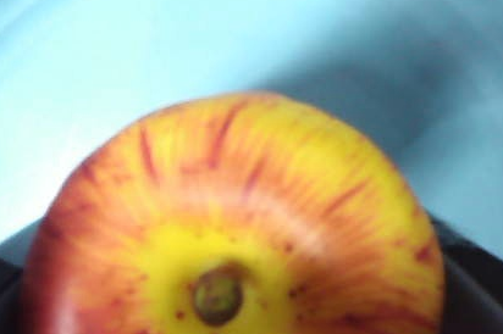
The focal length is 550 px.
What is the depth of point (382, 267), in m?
0.081
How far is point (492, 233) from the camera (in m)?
0.140
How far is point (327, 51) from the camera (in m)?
0.143
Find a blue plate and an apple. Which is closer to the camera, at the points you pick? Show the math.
Blue plate: pixel (83, 14), depth ≈ 14.5 cm
Apple: pixel (235, 251), depth ≈ 8.1 cm
Comparison: 8.1 < 14.5
Closer to the camera: apple
